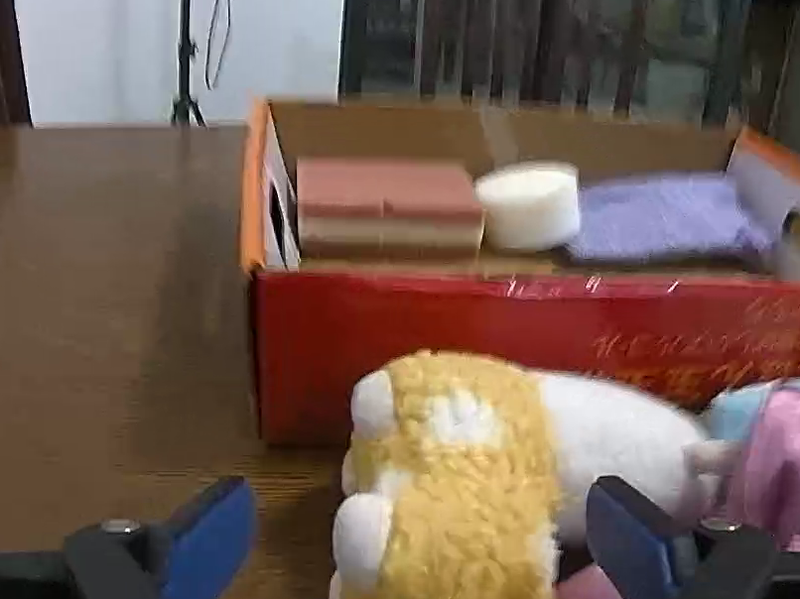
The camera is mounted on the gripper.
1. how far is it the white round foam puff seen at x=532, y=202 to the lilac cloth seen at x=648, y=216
7.4cm
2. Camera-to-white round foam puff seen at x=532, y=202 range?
39.6cm
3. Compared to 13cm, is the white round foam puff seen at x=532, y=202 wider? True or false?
false
